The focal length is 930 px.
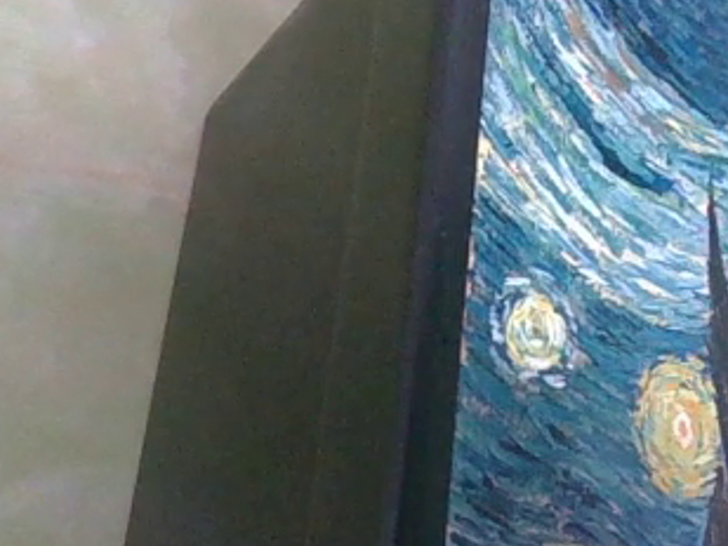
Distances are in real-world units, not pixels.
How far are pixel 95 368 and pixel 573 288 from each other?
8.9cm

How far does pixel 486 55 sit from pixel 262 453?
50 mm

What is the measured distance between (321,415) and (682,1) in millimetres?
69

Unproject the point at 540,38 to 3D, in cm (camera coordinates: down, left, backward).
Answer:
(-2.5, -1.9, -10.2)

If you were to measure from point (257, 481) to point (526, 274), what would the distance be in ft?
0.129

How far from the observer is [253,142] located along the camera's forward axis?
0.144 metres

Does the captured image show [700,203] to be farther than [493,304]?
Yes

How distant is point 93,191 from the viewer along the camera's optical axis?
161mm

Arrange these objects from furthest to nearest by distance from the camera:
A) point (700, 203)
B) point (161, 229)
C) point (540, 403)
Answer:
point (161, 229) > point (700, 203) > point (540, 403)

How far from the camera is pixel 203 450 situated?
12.4 centimetres

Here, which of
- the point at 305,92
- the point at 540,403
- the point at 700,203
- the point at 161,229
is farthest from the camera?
the point at 161,229

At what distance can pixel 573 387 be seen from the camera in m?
0.089

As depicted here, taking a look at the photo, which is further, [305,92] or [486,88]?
[305,92]

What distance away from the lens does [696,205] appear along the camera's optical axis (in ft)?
0.354

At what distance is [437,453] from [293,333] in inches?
1.26

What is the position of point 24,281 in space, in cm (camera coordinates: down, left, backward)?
(0.2, 5.5, -15.0)

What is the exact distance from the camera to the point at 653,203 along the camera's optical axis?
10.4cm

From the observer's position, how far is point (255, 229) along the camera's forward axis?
0.430 ft

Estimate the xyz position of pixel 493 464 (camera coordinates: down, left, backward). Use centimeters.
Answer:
(1.7, -1.2, -8.2)

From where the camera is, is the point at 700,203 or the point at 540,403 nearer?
the point at 540,403

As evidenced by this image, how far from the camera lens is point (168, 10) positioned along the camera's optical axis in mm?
180

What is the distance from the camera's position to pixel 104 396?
15.1 cm
